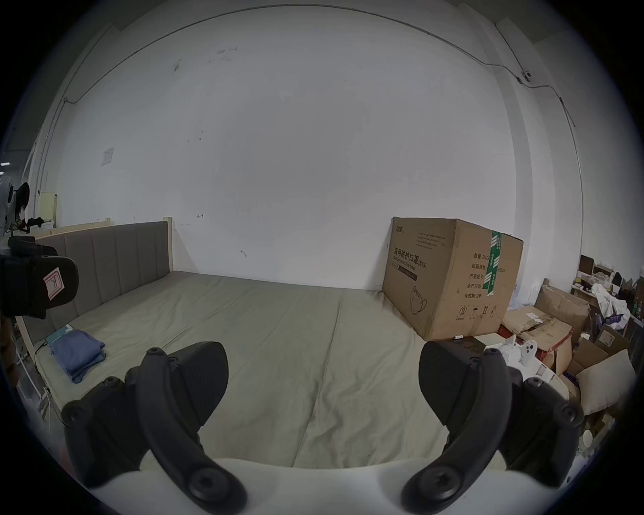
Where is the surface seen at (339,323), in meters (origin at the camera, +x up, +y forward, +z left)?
(-0.270, 0.750, -0.071)

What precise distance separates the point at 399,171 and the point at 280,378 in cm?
123.4

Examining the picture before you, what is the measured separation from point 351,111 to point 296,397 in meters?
1.418

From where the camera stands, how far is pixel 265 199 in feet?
3.517

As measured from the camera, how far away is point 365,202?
43.54 inches

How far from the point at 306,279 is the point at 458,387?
45.08 inches

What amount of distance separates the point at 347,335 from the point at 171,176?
1.467m

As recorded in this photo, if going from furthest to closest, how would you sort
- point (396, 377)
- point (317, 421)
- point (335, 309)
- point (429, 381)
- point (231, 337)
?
point (335, 309) → point (231, 337) → point (396, 377) → point (317, 421) → point (429, 381)

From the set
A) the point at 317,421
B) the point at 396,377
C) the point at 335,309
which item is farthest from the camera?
the point at 335,309

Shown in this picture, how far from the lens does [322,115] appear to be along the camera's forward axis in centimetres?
97.3

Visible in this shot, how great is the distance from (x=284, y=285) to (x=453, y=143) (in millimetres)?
1572

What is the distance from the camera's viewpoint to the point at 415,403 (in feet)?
1.155

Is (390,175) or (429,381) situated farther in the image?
(390,175)

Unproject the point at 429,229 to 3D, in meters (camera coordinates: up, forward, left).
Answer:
(0.122, 0.740, -0.468)

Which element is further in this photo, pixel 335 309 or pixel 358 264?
pixel 358 264

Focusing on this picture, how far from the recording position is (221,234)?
109.5 centimetres

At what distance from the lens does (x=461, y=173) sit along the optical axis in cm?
107.4

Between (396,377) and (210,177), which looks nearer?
(396,377)

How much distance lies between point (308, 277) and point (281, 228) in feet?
1.119

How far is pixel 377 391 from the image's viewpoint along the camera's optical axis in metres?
0.404

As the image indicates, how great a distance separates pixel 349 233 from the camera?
1.141 metres

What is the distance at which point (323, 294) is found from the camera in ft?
3.418

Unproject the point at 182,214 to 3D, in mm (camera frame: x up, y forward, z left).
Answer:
(292, 1046, 941)
